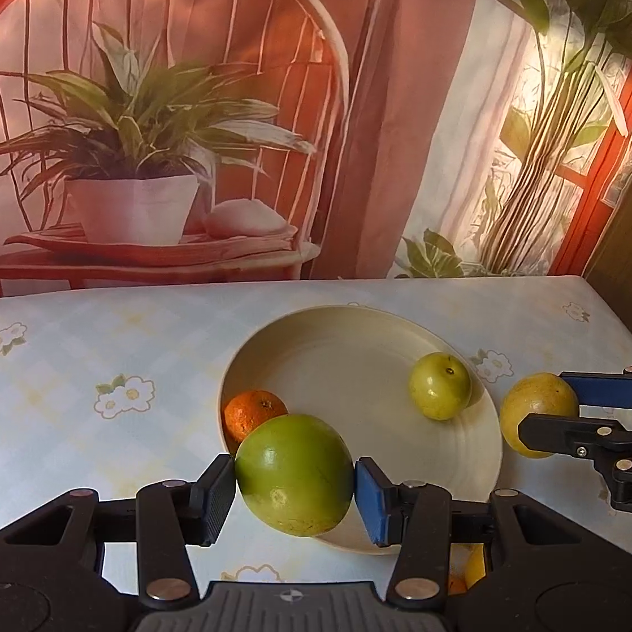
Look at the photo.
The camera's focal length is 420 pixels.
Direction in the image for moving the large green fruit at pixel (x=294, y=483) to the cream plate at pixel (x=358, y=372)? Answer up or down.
up
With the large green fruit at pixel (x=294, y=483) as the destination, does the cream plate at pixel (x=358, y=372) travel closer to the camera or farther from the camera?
closer
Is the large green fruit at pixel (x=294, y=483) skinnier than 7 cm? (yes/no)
yes
